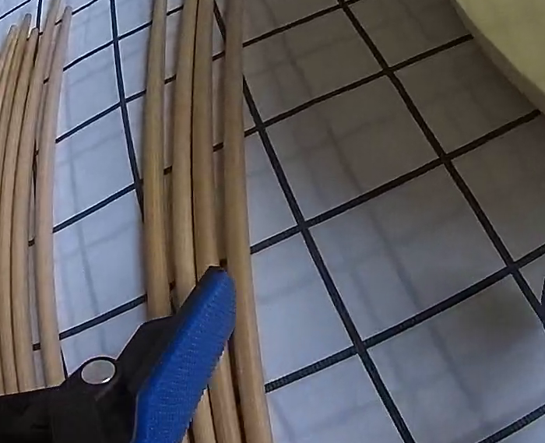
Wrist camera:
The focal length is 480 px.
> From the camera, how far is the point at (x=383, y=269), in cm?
13.1 centimeters, roughly.
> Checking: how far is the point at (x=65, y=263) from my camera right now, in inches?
That's 6.3 inches.
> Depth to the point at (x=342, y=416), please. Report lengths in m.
Depth: 0.119 meters.
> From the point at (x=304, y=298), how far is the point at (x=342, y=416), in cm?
roughly 3.5 centimeters
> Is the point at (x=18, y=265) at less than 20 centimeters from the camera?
Yes.
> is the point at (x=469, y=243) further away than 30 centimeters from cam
No.
